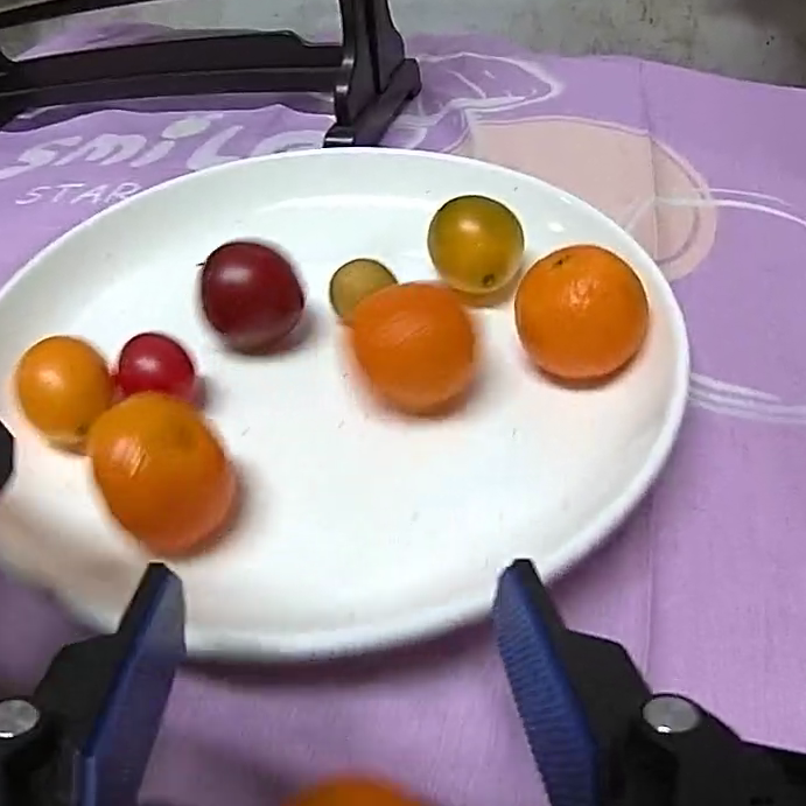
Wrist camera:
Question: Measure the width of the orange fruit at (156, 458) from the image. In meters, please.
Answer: ~0.037 meters

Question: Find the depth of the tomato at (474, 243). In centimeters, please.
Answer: ~26.2 centimeters

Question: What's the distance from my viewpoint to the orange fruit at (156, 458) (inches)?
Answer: ~7.5 inches

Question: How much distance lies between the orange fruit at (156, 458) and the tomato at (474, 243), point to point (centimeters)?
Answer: ~14.3 centimeters

